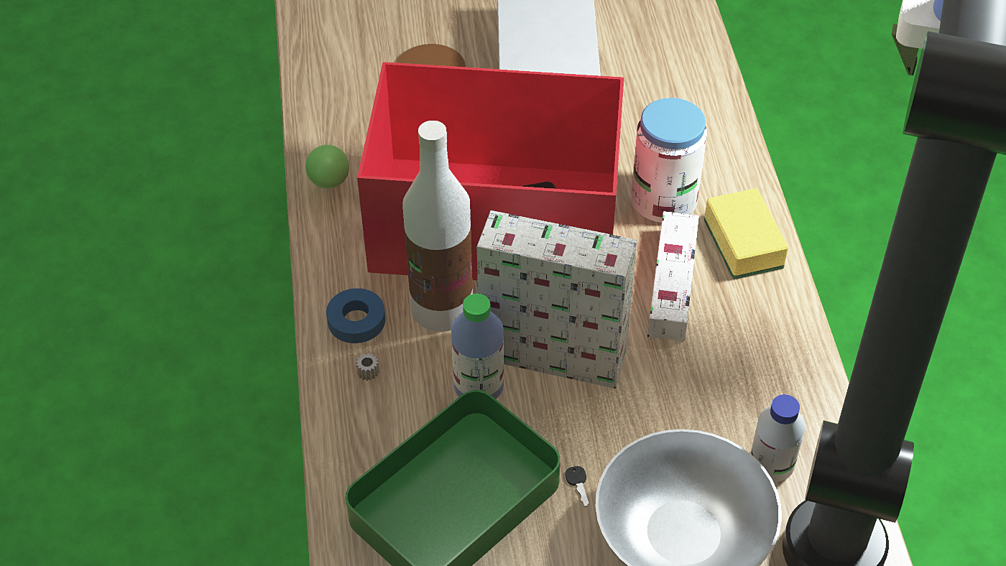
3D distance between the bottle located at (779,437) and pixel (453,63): 0.78 m.
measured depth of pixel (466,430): 1.73 m.
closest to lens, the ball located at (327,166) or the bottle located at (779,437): The bottle.
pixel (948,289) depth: 1.31 m.
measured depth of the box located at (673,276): 1.83 m.
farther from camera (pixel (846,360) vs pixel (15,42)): Pixel (15,42).
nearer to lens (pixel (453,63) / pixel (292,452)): Pixel (453,63).
